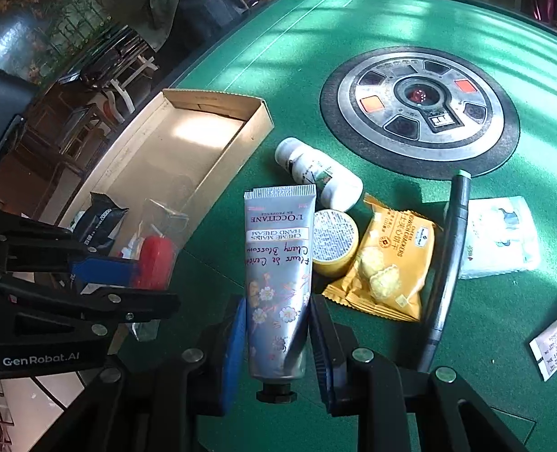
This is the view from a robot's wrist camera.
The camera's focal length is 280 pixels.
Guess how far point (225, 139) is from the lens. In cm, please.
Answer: 28.2 cm
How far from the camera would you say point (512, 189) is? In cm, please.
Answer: 16.5 cm
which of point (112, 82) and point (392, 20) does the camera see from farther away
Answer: point (112, 82)
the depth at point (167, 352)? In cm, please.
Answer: 20.0 cm
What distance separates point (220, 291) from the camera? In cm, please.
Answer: 21.0 cm
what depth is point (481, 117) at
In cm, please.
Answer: 20.1 cm
